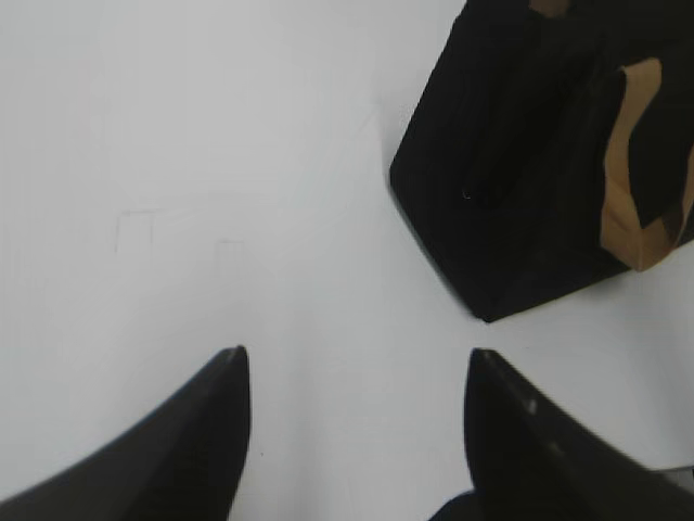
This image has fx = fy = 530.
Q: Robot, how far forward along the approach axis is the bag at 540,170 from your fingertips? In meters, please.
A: Around 0.216 m to go.
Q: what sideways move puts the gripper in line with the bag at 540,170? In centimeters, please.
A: Probably 11.2 cm to the right.
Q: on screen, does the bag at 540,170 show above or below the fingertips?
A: The bag at 540,170 appears above the fingertips in the photo.
